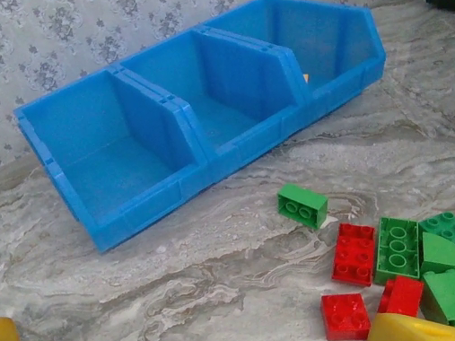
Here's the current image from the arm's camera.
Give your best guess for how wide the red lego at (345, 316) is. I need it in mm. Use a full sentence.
The width across the red lego at (345, 316) works out to 34 mm.
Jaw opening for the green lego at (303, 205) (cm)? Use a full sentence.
The physical width of the green lego at (303, 205) comes out to 3.7 cm.
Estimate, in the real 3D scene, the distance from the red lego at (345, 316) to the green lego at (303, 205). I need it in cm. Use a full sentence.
Measured in 3D, the distance from the red lego at (345, 316) to the green lego at (303, 205) is 12.2 cm.
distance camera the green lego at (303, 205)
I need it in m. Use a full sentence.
In this image, the depth of the green lego at (303, 205) is roughly 0.364 m.
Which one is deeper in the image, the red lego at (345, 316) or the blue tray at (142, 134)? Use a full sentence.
Measured from the camera, the farther of the blue tray at (142, 134) and the red lego at (345, 316) is the blue tray.
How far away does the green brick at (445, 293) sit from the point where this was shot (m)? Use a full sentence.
From the lens, the green brick at (445, 293) is about 0.263 m away.
